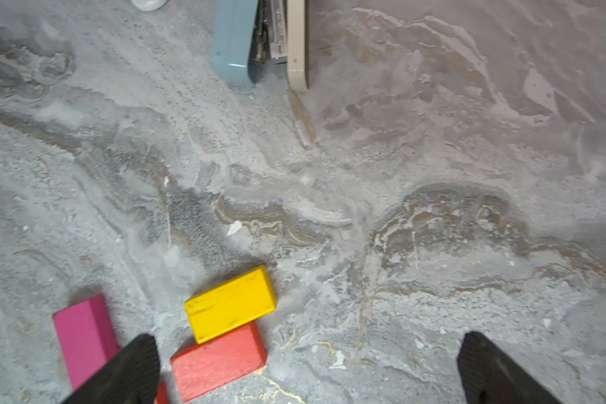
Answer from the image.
the yellow block near (240,300) approach depth from fingertips: 96mm
the small blue stapler near (259,28) approach depth from fingertips: 178mm
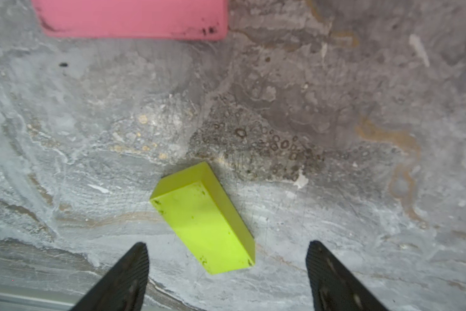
the lime green block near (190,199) approach depth from fingertips: 12mm
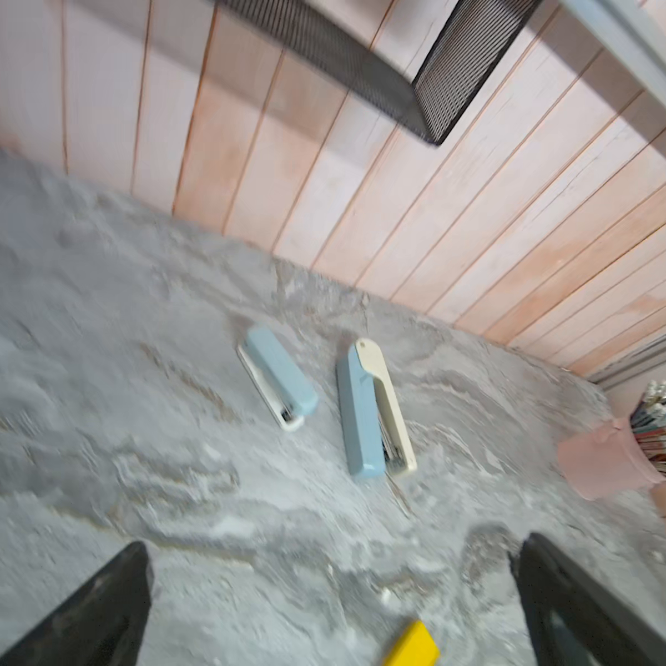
the stapler near (287,392) approach depth from fingertips: 234mm
